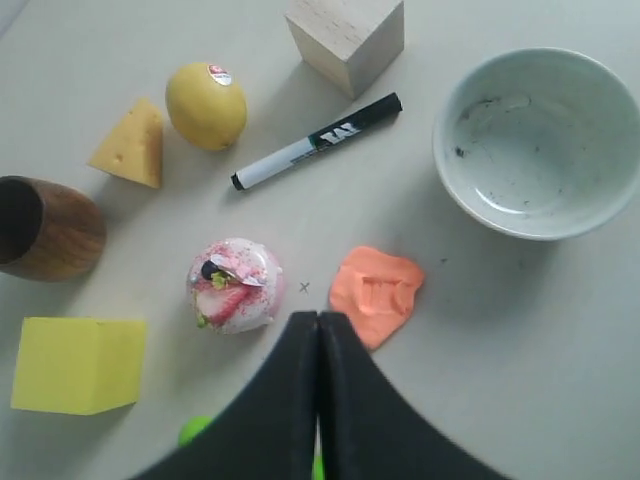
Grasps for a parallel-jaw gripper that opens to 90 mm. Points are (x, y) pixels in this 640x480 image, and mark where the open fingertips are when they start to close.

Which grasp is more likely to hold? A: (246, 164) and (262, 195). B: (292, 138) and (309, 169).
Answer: B

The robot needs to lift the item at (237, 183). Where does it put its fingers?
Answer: [[308, 127], [326, 165]]

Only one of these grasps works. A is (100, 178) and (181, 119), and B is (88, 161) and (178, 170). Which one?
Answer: B

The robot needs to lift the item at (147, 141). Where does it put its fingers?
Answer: [[100, 133], [183, 164]]

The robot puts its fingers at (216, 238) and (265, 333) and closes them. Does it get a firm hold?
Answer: Yes

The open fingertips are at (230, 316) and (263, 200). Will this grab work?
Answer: No

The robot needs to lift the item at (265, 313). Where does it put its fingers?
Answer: [[223, 346], [252, 226]]

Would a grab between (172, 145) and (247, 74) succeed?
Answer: Yes

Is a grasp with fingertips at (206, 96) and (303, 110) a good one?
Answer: No

